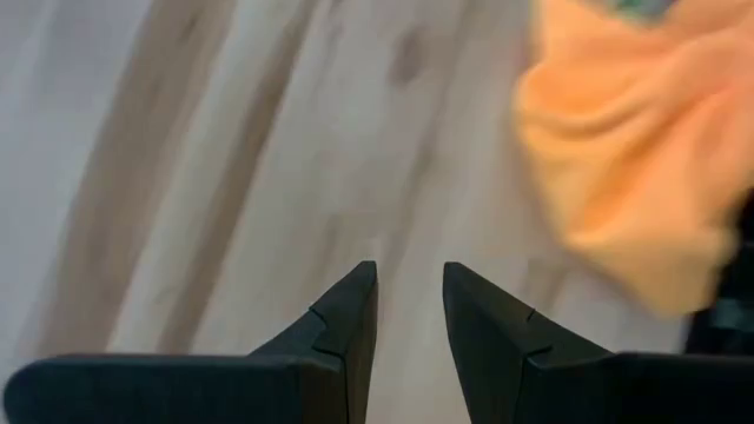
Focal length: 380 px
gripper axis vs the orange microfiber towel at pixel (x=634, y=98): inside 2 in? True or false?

False

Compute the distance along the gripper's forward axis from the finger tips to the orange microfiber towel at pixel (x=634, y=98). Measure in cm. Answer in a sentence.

Depth-wise, along the approach, the orange microfiber towel at pixel (x=634, y=98) lies in front of the fingers by 9.9 cm.

